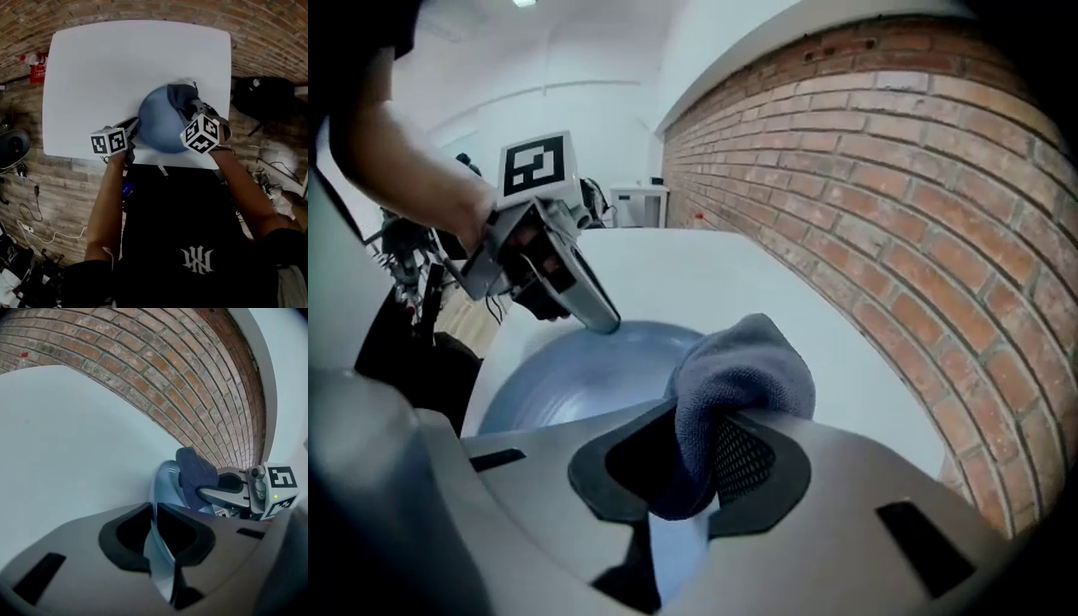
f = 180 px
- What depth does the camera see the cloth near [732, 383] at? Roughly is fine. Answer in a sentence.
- Along the camera's viewing axis, the cloth near [732, 383] is 86 mm out.
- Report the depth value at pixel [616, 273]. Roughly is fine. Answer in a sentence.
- From where the picture was taken, pixel [616, 273] is about 332 mm away.
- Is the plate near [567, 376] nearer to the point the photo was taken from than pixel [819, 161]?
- Yes
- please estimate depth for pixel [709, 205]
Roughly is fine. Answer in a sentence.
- Looking through the camera, pixel [709, 205] is about 890 mm away.
